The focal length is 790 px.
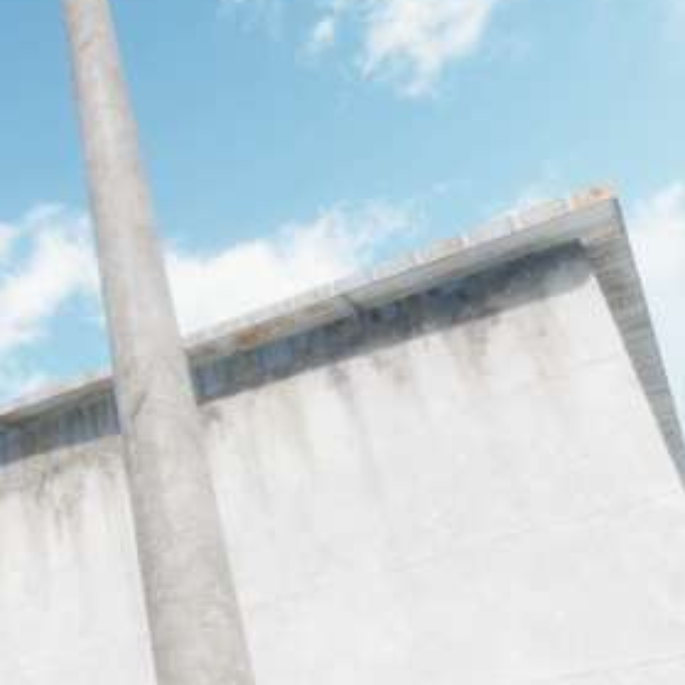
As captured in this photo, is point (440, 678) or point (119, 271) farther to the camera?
point (440, 678)

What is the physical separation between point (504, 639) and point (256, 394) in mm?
3932

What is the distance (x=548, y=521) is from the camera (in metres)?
7.98

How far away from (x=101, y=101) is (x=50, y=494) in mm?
7893

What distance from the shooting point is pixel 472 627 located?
792cm

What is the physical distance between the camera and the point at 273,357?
32.0 feet

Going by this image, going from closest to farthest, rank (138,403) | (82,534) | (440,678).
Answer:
1. (138,403)
2. (440,678)
3. (82,534)

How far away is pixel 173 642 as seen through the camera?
2899 millimetres

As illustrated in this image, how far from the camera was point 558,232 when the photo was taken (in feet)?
28.1

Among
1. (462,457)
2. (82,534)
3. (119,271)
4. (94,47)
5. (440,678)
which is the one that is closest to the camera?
(119,271)

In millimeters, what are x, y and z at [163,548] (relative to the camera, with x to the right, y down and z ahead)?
(-729, 843, 3056)

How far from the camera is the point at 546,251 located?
8846 mm

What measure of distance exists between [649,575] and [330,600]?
3.07 meters

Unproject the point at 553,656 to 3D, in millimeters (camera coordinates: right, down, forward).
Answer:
(1906, 2956, 7585)

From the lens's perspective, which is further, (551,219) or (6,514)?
(6,514)

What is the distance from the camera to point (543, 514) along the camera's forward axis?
802cm

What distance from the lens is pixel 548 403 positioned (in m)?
8.34

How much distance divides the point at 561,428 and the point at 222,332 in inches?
152

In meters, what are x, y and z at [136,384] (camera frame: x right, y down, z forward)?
(-0.92, 0.19, 3.38)

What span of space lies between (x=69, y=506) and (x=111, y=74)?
7.64 meters

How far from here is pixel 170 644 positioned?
2.90m

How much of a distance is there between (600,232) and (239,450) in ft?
14.8

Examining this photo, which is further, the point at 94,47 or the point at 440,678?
the point at 440,678
